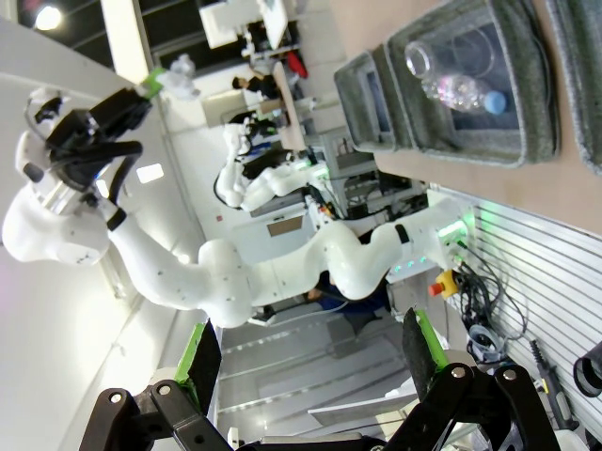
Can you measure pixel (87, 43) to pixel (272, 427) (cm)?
approx 674.2cm
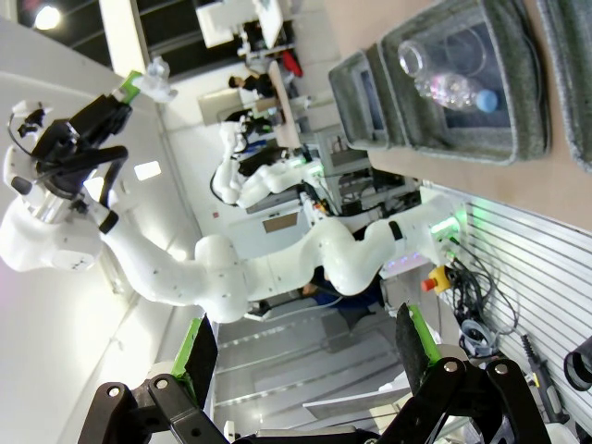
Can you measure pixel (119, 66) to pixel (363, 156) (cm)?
approx 519.1cm
